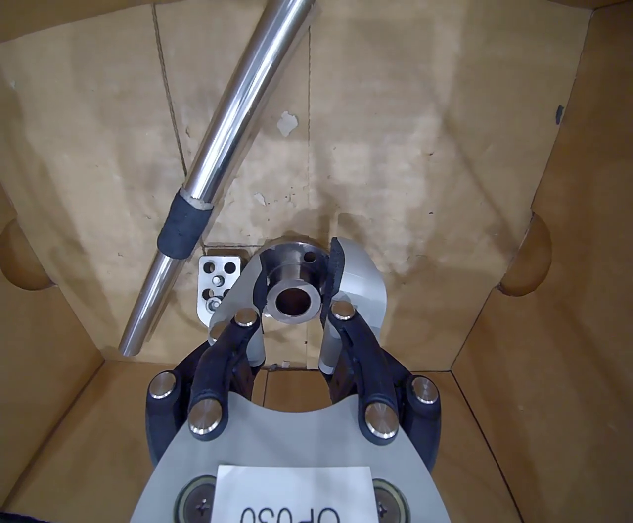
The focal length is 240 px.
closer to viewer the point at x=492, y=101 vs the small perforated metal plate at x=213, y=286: The point at x=492, y=101.
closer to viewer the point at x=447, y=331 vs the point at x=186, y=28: The point at x=186, y=28.
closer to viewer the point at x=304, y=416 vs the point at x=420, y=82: The point at x=304, y=416.
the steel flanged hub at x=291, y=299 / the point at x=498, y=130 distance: 13.6 centimetres.
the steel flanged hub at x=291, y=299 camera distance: 11.7 centimetres.
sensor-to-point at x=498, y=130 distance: 11.1 centimetres.
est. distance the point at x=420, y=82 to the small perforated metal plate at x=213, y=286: 15.7 centimetres.
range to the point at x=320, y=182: 12.8 centimetres.
